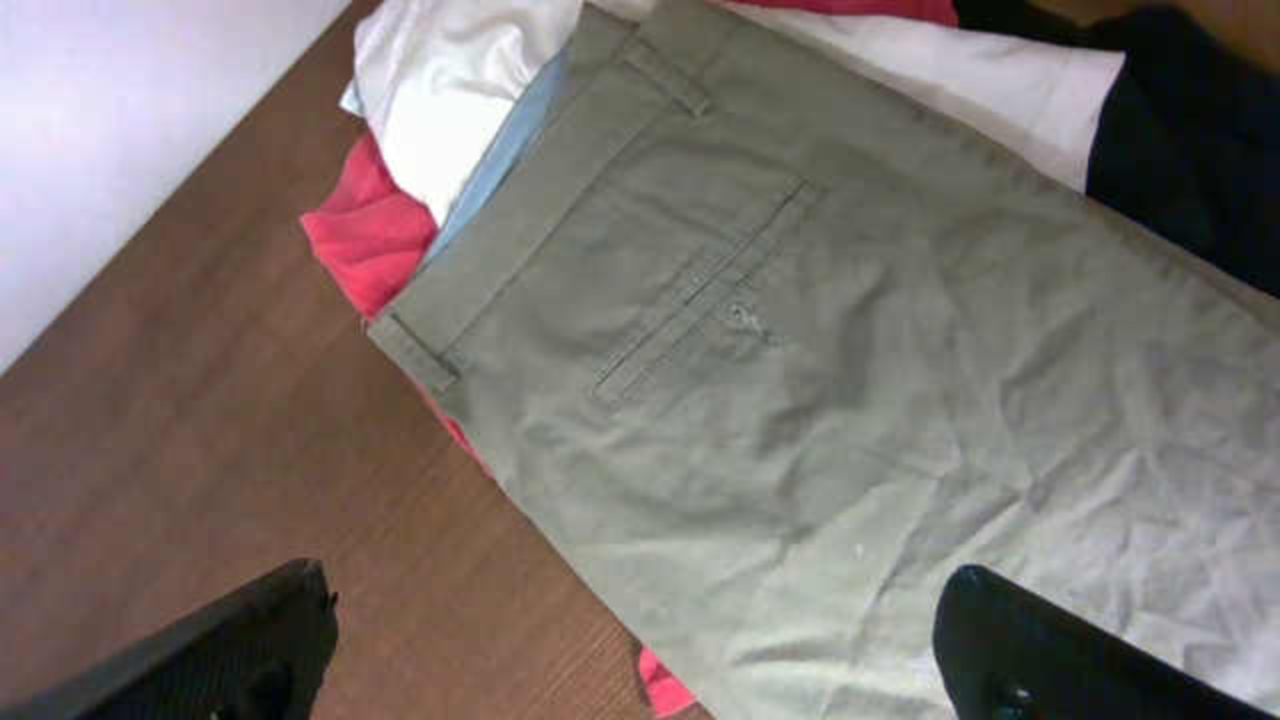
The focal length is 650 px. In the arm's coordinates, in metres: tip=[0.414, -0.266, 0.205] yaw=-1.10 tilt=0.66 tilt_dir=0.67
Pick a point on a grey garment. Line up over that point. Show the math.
Grey garment: at (825, 369)
Going straight down, the gripper lands at: (702, 533)
Error right in the picture ≈ 0.051 m
Error up in the picture ≈ 0.066 m
Picture right, in the arm's axes = (cos(yaw), sin(yaw)) = (cos(-1.10), sin(-1.10)) = (0.454, -0.891)
Picture up, in the arm's axes = (-sin(yaw), cos(yaw)) = (0.891, 0.454)
Move = error right × picture right + error up × picture up = 0.051 × (0.454, -0.891) + 0.066 × (0.891, 0.454) = (0.082, -0.015) m
Goal = tip + move = (0.414, -0.266) + (0.082, -0.015) = (0.496, -0.281) m
Distance to move = √(0.082² + (-0.015)²) = 0.083 m
Already lined up (within 0.02 m)? 0.083 ≥ 0.02, so no
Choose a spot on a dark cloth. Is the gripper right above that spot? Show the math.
Dark cloth: at (1185, 159)
Going straight down, the gripper lands at: (702, 533)
Error right in the picture ≈ 0.204 m
Error up in the picture ≈ 0.154 m
Picture right, in the arm's axes = (cos(yaw), sin(yaw)) = (cos(-1.10), sin(-1.10)) = (0.454, -0.891)
Picture up, in the arm's axes = (-sin(yaw), cos(yaw)) = (0.891, 0.454)
Move = error right × picture right + error up × picture up = 0.204 × (0.454, -0.891) + 0.154 × (0.891, 0.454) = (0.230, -0.112) m
Goal = tip + move = (0.414, -0.266) + (0.230, -0.112) = (0.644, -0.378) m
Distance to move = √(0.230² + (-0.112)²) = 0.256 m
Lined up (within 0.02 m)? 0.256 ≥ 0.02, so no
